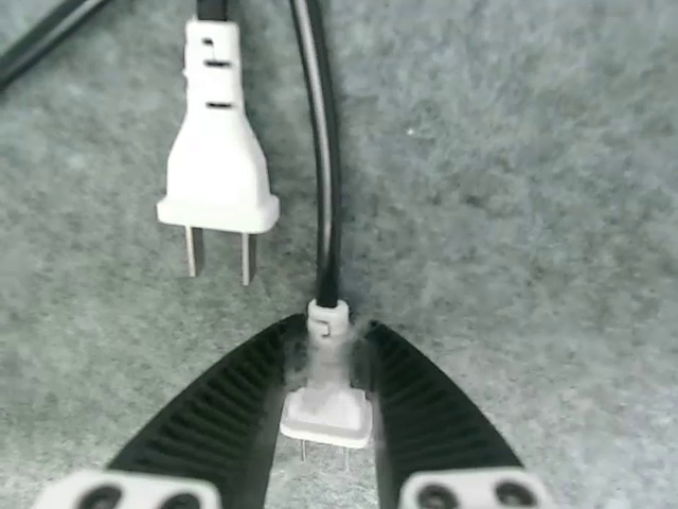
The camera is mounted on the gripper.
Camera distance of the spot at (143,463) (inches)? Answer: 3.2 in
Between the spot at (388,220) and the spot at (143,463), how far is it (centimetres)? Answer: 6.9 cm
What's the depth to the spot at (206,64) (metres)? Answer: 0.093 m
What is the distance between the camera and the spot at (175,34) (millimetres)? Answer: 99 mm
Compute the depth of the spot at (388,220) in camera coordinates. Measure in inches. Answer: 4.4 in
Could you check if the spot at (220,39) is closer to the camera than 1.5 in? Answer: no
